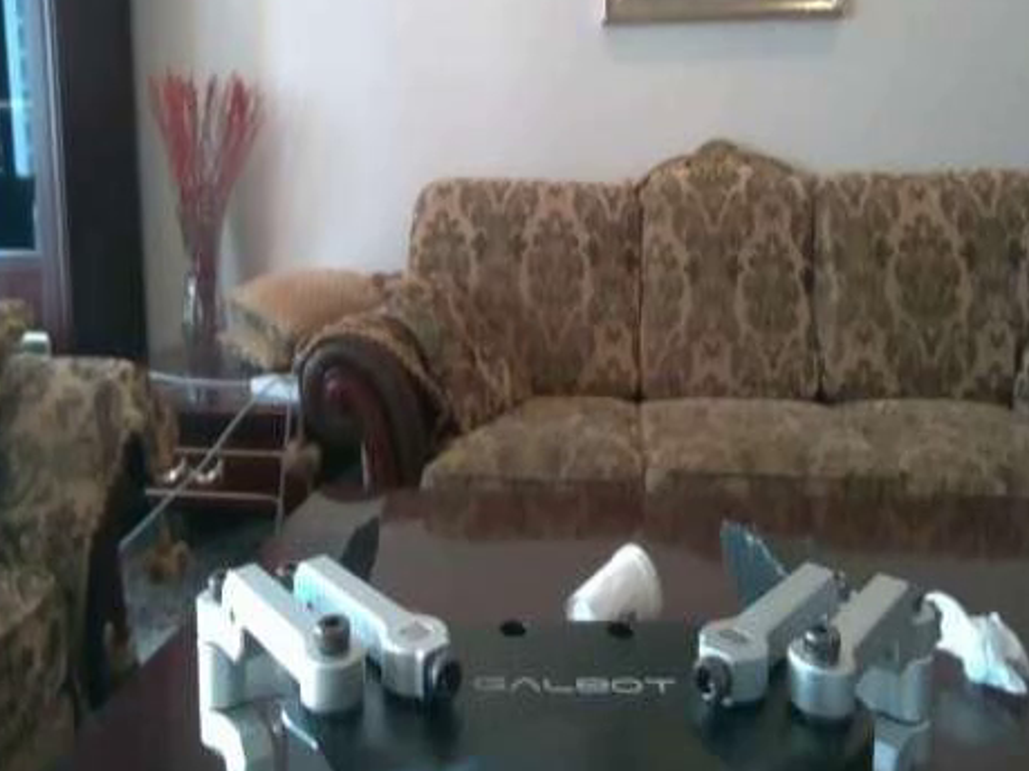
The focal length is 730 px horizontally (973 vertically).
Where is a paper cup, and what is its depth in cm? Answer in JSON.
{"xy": [619, 586], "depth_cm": 83.5}
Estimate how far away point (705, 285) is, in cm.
225.7
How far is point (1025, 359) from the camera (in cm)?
208.3
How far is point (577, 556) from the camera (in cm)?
108.1
